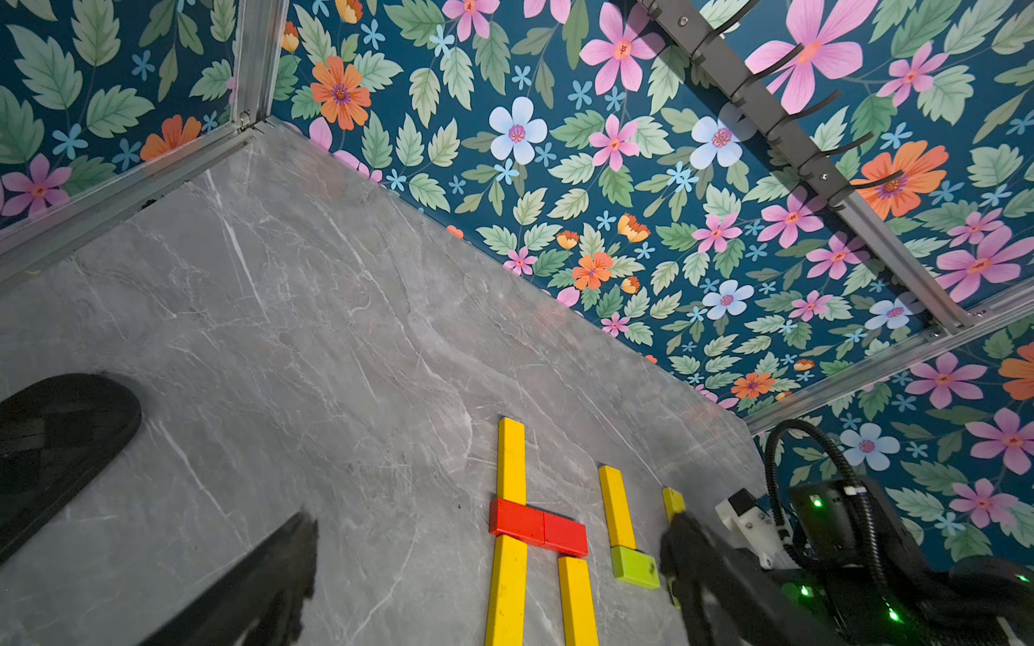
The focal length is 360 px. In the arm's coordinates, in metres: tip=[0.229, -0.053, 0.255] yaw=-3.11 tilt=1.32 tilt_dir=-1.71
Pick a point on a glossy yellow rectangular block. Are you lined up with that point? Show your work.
Glossy yellow rectangular block: pixel (615, 501)
Going straight down, the gripper lands: below the image
Offset right in the image ≈ 0.321 m
Offset up in the image ≈ 0.150 m
Image right, in the arm's axes = (cos(yaw), sin(yaw)) = (cos(-3.11), sin(-3.11)) = (-1.000, -0.032)
Image up, in the arm's axes = (-sin(yaw), cos(yaw)) = (0.032, -1.000)
Move = offset right × image right + offset up × image up = 0.321 × (-1.000, -0.032) + 0.150 × (0.032, -1.000) = (-0.316, -0.160) m
Goal = tip + move = (0.229, -0.053) + (-0.316, -0.160) = (-0.087, -0.213) m
Distance to move = √((-0.316)² + (-0.160)²) = 0.354 m
Lined up (within 0.02 m)? 0.354 ≥ 0.02, so no
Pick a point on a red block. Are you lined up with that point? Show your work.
Red block: pixel (515, 521)
Going straight down, the gripper lands: below the image
Offset right in the image ≈ 0.166 m
Offset up in the image ≈ 0.100 m
Image right, in the arm's axes = (cos(yaw), sin(yaw)) = (cos(-3.11), sin(-3.11)) = (-1.000, -0.032)
Image up, in the arm's axes = (-sin(yaw), cos(yaw)) = (0.032, -1.000)
Move = offset right × image right + offset up × image up = 0.166 × (-1.000, -0.032) + 0.100 × (0.032, -1.000) = (-0.163, -0.105) m
Goal = tip + move = (0.229, -0.053) + (-0.163, -0.105) = (0.066, -0.158) m
Distance to move = √((-0.163)² + (-0.105)²) = 0.194 m
Lined up (within 0.02 m)? 0.194 ≥ 0.02, so no
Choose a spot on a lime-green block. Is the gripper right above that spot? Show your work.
Lime-green block: pixel (633, 563)
Going straight down, the gripper lands: below the image
Offset right in the image ≈ 0.334 m
Offset up in the image ≈ 0.087 m
Image right, in the arm's axes = (cos(yaw), sin(yaw)) = (cos(-3.11), sin(-3.11)) = (-1.000, -0.032)
Image up, in the arm's axes = (-sin(yaw), cos(yaw)) = (0.032, -1.000)
Move = offset right × image right + offset up × image up = 0.334 × (-1.000, -0.032) + 0.087 × (0.032, -1.000) = (-0.331, -0.098) m
Goal = tip + move = (0.229, -0.053) + (-0.331, -0.098) = (-0.102, -0.151) m
Distance to move = √((-0.331)² + (-0.098)²) = 0.345 m
Lined up (within 0.02 m)? 0.345 ≥ 0.02, so no
